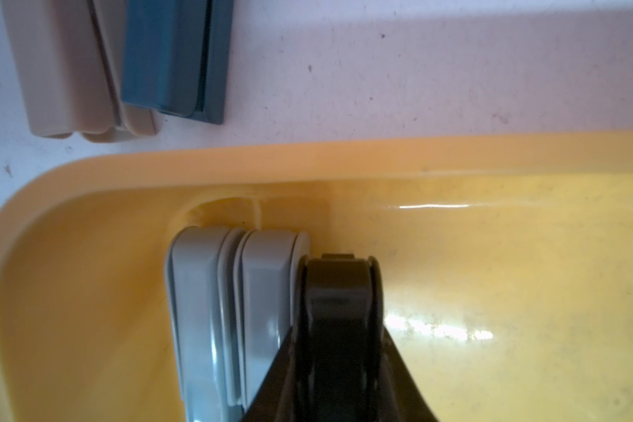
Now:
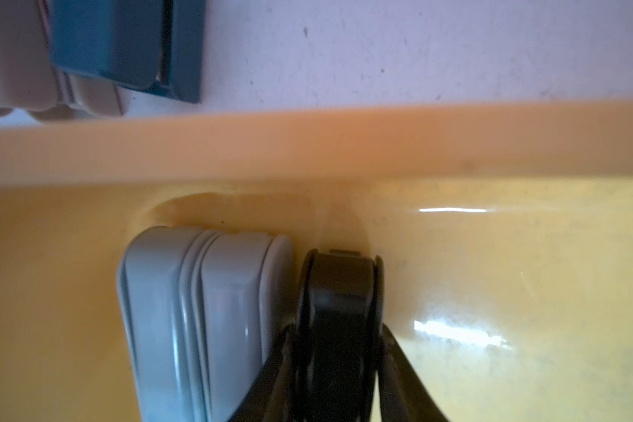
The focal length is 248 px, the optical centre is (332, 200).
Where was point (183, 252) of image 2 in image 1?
[218, 247]
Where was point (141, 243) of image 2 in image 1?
[179, 241]
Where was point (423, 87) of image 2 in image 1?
[404, 110]
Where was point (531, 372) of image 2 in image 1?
[500, 337]
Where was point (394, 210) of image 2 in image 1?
[385, 208]
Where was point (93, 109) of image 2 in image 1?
[136, 131]
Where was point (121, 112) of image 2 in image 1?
[155, 131]
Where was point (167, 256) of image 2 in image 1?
[206, 250]
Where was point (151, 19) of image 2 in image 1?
[194, 64]
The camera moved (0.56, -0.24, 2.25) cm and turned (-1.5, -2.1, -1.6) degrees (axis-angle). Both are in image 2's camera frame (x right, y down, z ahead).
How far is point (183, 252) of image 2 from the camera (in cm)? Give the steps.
Same point in image 1: (218, 247)
Lens distortion: small
Without the rotation = (218, 247) rotated by (1.5, 2.1, 1.6) degrees = (228, 237)
Shift in x = 228 - 183 = 45 px
Pixels from centre = 228 - 332 = -104 px
Depth = (focal length * move right - pixels from centre * move ahead) / shift = (248 * 0.56 - (-104) * 2.25) / 45 = (138.88 - (-234)) / 45 = 372.88 / 45 = 8.3 cm
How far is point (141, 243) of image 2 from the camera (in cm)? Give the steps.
Same point in image 1: (179, 241)
Lens distortion: small
Without the rotation = (179, 241) rotated by (1.5, 2.1, 1.6) degrees = (191, 230)
Shift in x = 191 - 141 = 50 px
Pixels from centre = 191 - 332 = -141 px
Depth = (focal length * move right - pixels from centre * move ahead) / shift = (248 * 0.56 - (-141) * 2.25) / 50 = (138.88 - (-317.25)) / 50 = 456.13 / 50 = 9.1 cm
